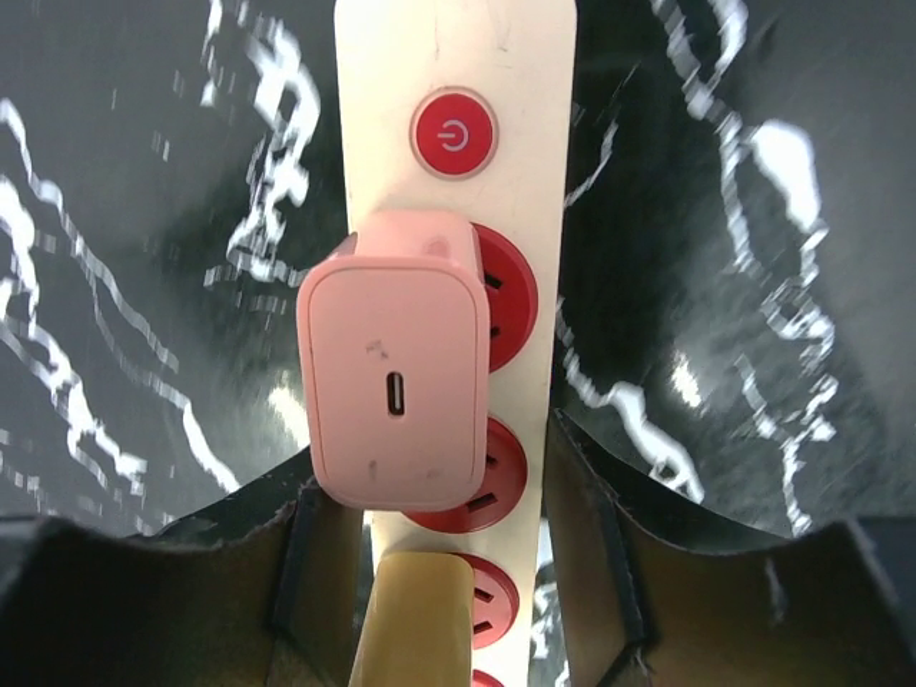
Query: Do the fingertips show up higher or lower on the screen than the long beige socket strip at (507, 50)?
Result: Lower.
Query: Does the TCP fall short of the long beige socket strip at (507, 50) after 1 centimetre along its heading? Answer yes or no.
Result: Yes.
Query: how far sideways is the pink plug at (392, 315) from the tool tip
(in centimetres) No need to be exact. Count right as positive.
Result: -1
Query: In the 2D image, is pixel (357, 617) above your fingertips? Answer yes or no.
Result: No.
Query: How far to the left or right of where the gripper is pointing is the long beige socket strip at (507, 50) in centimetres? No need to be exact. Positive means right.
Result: +1
